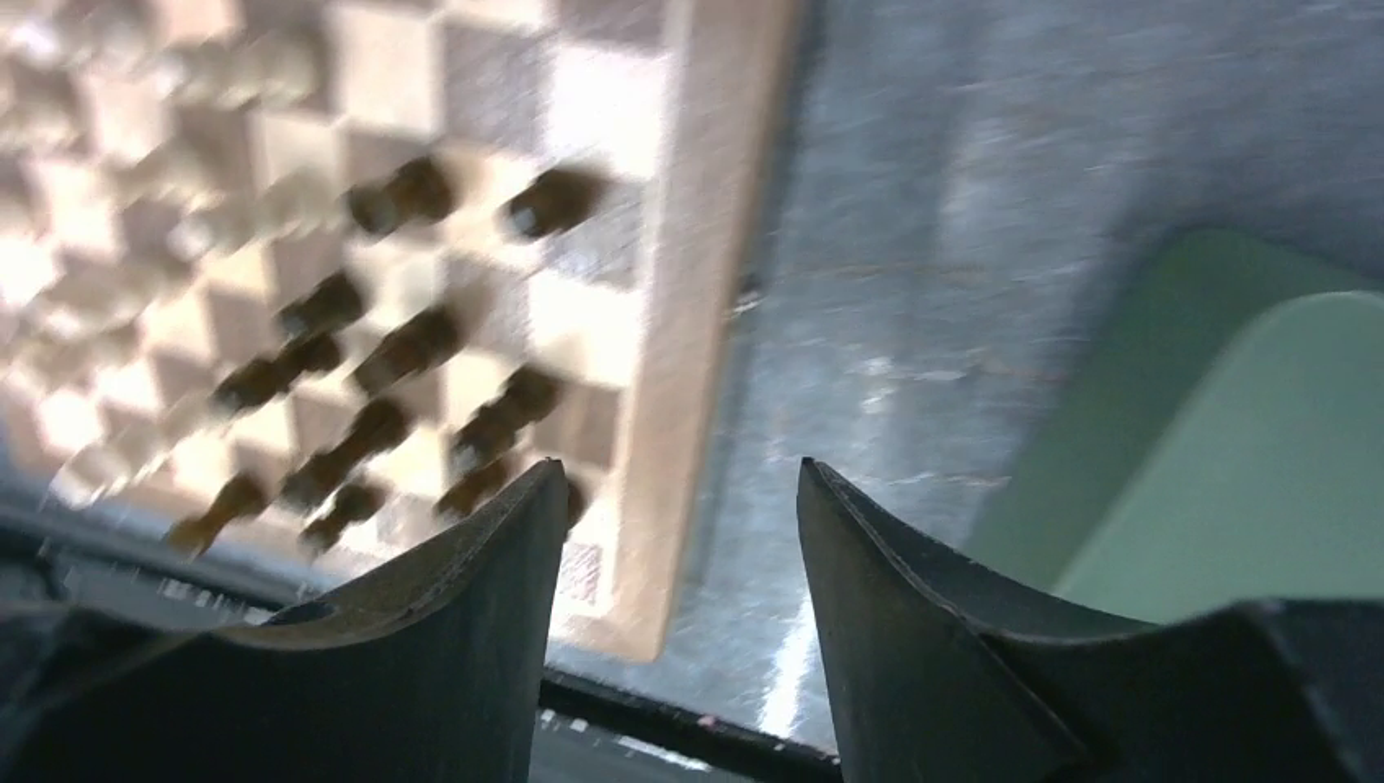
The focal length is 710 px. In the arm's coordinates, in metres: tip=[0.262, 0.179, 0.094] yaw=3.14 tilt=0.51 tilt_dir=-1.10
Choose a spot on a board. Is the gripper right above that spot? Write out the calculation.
Board: at (622, 88)
Going straight down, the gripper lands at: (746, 342)
Error right in the image ≈ -0.027 m
Error up in the image ≈ 0.075 m
Image right, in the arm's axes = (cos(yaw), sin(yaw)) = (cos(3.14), sin(3.14)) = (-1.000, 0.002)
Image up, in the arm's axes = (-sin(yaw), cos(yaw)) = (-0.002, -1.000)
Move = error right × image right + error up × image up = -0.027 × (-1.000, 0.002) + 0.075 × (-0.002, -1.000) = (0.027, -0.075) m
New position = tip + move = (0.262, 0.179) + (0.027, -0.075) = (0.289, 0.104) m
Distance to move = √(0.027² + (-0.075)²) = 0.080 m
Lined up (within 0.02 m)? 0.080 ≥ 0.02, so no
